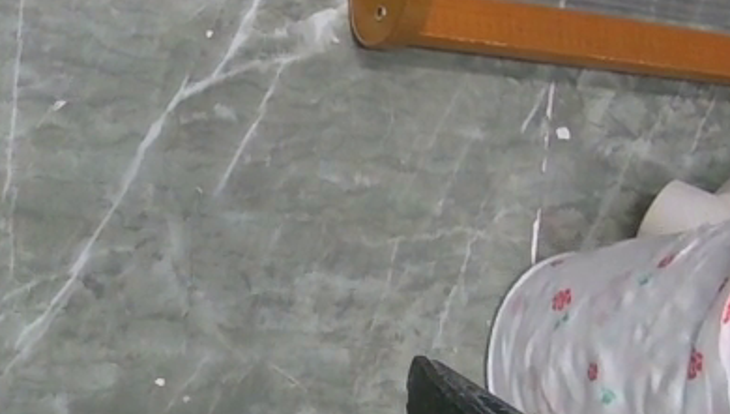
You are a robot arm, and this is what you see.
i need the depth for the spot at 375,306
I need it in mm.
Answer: 312 mm.
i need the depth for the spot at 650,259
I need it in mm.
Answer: 283 mm.
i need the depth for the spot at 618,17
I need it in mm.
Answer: 368 mm.
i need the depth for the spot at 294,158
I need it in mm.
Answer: 305 mm.
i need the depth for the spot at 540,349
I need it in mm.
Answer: 311 mm.
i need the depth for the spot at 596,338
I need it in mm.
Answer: 285 mm.
